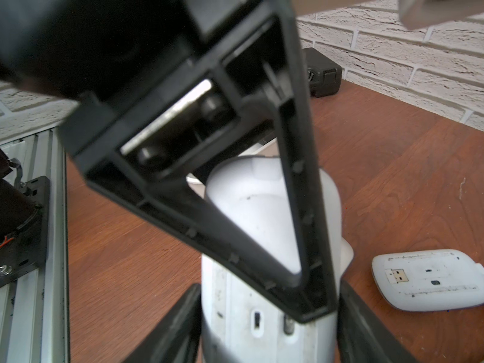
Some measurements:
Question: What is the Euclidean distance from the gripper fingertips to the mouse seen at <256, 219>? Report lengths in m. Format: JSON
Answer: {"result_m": 0.047}

